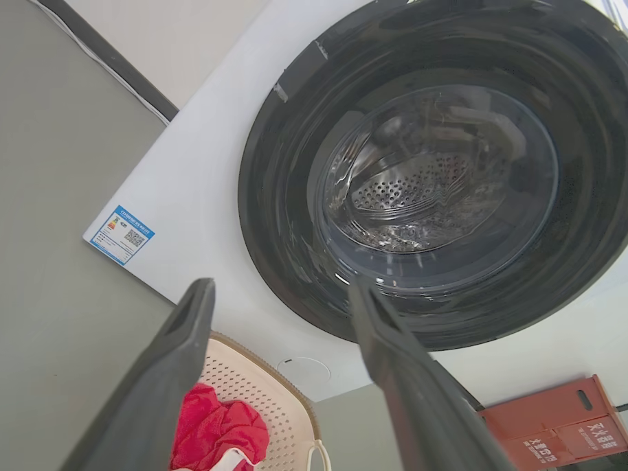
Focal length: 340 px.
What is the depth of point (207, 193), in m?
0.458
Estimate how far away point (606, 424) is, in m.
0.926
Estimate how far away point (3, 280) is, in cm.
45.4
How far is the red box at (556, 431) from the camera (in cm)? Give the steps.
Real size ~ 23.2 cm
Endpoints: (544, 390), (567, 464)
Size in pixels = sqrt((567 - 544)**2 + (464 - 390)**2) = 77 px
Depth = focal length * real size / size in pixels = 340 * 23.2 / 77 = 102.4 cm
